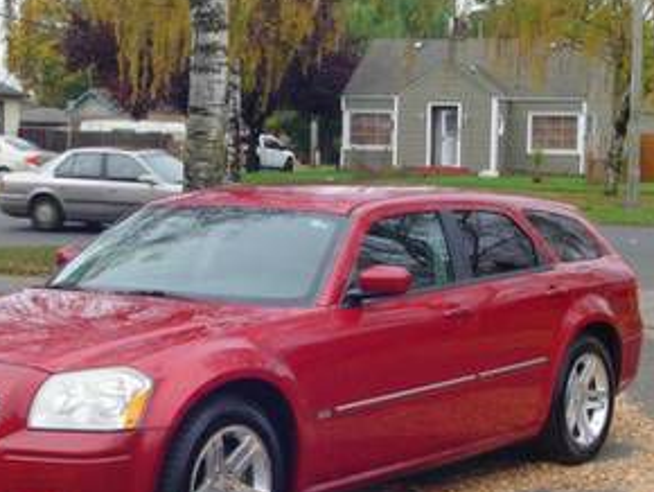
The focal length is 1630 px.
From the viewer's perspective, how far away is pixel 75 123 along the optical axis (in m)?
76.5

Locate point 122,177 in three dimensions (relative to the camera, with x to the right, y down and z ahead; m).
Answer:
(-3.49, -1.18, 27.93)

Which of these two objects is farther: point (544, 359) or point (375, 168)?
point (375, 168)

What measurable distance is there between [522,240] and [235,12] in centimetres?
2014

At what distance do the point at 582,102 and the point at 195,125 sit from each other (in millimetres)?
44246

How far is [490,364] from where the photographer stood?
8.17m

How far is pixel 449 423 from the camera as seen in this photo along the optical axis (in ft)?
25.8

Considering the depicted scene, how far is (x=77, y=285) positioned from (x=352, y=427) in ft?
5.11

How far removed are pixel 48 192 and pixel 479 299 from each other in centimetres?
2087

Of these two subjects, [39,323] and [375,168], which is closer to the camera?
[39,323]

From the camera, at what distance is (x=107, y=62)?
56371 mm

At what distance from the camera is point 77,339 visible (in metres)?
6.49

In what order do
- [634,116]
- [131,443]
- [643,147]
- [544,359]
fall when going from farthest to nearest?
1. [643,147]
2. [634,116]
3. [544,359]
4. [131,443]

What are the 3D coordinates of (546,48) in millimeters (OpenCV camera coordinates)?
(5270, -4722, 39932)

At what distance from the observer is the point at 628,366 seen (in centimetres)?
957

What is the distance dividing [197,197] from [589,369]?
8.12 ft

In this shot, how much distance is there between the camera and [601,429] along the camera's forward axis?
922 centimetres

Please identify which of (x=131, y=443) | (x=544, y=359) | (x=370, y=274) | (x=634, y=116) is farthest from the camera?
(x=634, y=116)

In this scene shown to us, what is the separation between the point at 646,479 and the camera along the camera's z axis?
341 inches

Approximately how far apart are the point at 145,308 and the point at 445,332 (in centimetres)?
155

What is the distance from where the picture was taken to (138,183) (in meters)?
27.7

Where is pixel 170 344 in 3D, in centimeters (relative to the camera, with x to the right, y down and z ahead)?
(-62, 39, 646)
